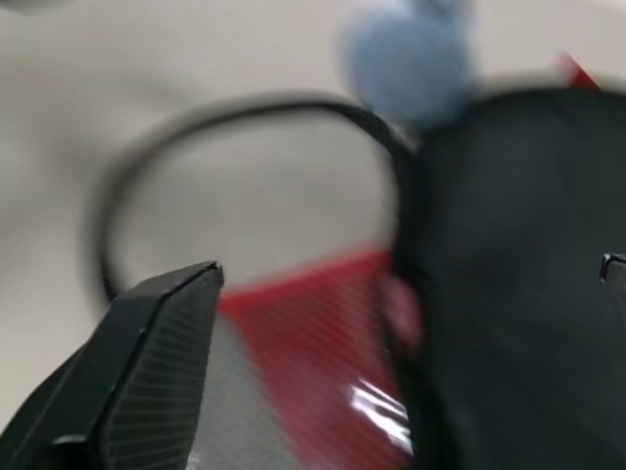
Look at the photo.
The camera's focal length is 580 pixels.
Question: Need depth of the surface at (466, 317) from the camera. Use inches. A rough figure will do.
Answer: 10 in

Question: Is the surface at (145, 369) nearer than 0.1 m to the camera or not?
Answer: Yep

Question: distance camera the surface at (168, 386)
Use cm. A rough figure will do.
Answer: 8 cm

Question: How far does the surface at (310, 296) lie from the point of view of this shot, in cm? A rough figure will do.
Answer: 27 cm

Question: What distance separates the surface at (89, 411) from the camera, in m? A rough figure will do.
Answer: 0.06 m

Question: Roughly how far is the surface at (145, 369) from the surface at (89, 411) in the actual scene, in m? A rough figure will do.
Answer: 0.01 m

